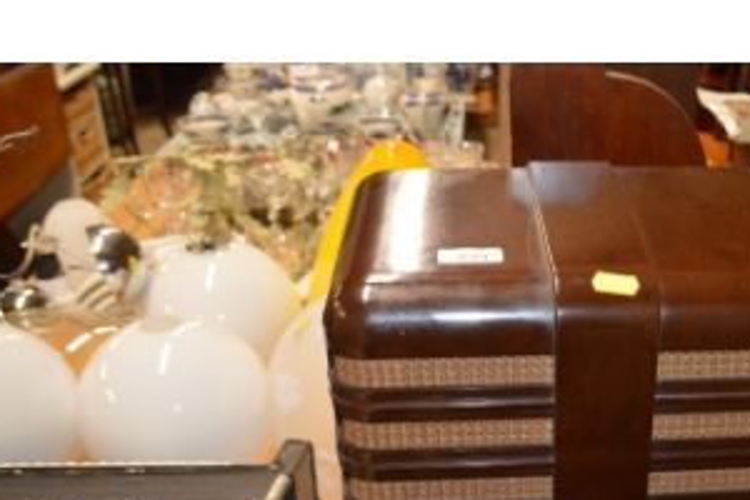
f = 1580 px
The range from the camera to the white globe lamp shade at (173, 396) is 119cm.
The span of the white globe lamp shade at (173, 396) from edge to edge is 15cm.
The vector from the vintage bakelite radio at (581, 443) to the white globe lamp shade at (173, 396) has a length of 38cm.
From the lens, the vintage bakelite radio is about 96cm away.
